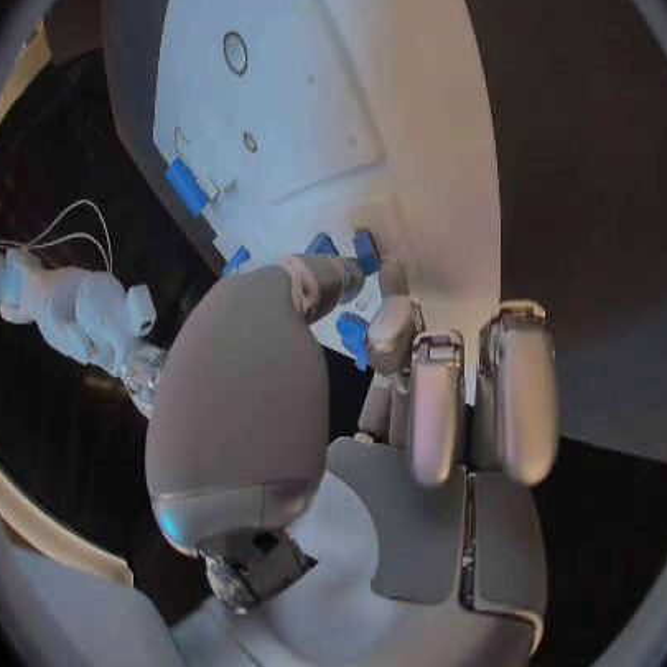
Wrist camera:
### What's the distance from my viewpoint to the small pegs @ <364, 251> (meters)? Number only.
0.134

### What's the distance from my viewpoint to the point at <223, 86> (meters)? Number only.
0.106

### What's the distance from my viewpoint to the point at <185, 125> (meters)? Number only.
0.155

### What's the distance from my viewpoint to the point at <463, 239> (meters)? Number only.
0.106

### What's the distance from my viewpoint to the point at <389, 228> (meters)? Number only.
0.128

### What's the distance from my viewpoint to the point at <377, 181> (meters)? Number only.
0.111

